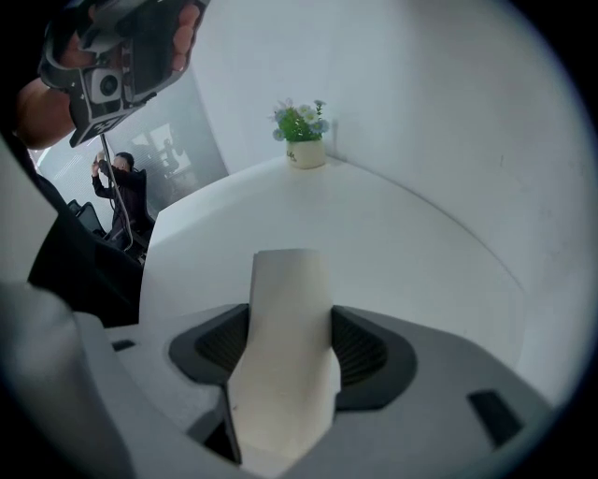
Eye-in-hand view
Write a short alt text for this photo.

A fisheye view of a gripper holding a pale object over a white table in the corner of a room.

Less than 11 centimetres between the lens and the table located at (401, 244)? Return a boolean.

False

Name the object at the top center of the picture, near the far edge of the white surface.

A small potted plant with flowers

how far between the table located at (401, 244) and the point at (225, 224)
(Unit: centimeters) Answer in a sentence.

That's roughly 32.5 centimetres.

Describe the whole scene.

A gripper with black ribbed fingers holds a smooth, pale object above a white table set against plain white walls. A small flowering plant in a light pot stands at the back of the table. On the left, a hand holds a device with a camera lens, and a person in dark clothing is visible in the background with their arms raised.

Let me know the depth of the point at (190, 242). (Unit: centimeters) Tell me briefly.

Around 25.8 centimetres.

